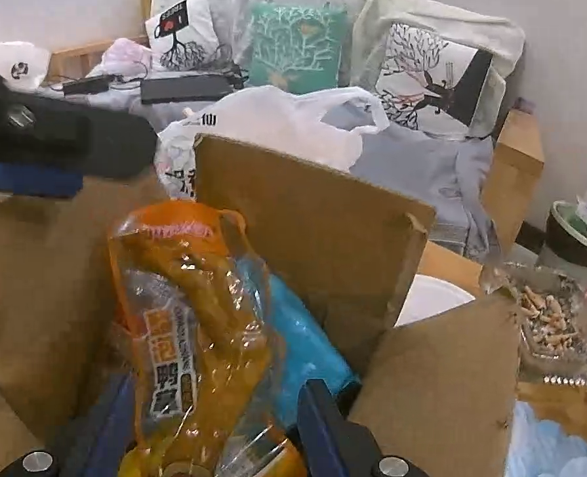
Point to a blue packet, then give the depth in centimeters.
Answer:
(305, 344), 19.4 centimeters

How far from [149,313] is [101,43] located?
6.895ft

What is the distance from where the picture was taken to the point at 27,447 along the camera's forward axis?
116 millimetres

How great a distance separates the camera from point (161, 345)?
17.6cm

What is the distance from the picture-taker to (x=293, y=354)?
0.192 metres

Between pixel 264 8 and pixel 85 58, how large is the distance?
3.055 feet

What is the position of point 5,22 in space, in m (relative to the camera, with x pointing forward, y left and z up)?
(1.331, 1.248, 1.077)

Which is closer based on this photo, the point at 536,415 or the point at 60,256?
the point at 60,256

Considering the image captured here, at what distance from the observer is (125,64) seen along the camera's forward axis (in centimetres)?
165.0

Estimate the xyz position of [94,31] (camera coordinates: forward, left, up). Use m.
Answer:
(1.783, 0.995, 1.157)

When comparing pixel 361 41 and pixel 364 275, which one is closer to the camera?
pixel 364 275

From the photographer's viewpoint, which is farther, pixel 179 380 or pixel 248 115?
pixel 248 115

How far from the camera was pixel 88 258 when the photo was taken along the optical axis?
0.195 meters

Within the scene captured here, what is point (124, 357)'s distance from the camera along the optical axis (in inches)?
7.40

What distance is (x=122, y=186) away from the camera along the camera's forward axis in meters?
0.219

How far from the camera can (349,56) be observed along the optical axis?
1.480m

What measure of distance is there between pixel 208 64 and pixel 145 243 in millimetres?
1788

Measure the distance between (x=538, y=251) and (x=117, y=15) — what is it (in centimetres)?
231.6
